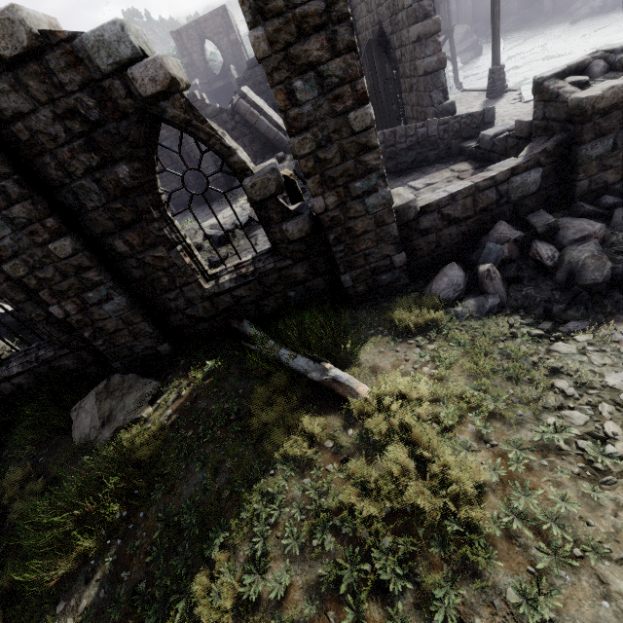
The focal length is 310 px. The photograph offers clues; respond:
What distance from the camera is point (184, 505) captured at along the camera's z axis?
4016 millimetres

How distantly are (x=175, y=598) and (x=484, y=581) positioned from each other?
3.13m

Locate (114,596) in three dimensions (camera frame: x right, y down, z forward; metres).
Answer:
(-2.39, 3.45, 3.77)

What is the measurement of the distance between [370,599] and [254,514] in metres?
1.50

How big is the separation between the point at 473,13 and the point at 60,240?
6567 cm

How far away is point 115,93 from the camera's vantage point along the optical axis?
14.8 feet

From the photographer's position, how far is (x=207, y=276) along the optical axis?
6.64 meters

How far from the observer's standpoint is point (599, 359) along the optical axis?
4.16 m

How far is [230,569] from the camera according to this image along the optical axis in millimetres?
3334

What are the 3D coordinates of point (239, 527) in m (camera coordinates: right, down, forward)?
(-0.86, 2.59, 3.75)

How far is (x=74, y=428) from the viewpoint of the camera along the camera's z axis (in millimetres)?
6074

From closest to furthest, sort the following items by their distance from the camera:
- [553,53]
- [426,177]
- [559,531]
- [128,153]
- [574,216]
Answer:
[559,531] < [128,153] < [574,216] < [426,177] < [553,53]

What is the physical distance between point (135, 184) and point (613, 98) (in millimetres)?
7965

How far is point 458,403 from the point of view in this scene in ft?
13.5

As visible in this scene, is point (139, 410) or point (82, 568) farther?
point (139, 410)

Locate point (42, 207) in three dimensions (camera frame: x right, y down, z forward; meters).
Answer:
(-4.28, -1.65, 4.96)

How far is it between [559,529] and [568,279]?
12.4 feet

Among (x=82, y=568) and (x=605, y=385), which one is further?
(x=82, y=568)

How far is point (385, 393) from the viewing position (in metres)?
4.41

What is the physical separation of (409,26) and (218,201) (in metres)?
11.5

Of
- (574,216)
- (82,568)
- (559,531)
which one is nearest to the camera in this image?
(559,531)

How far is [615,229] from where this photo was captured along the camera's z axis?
541 centimetres

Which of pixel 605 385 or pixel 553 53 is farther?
pixel 553 53
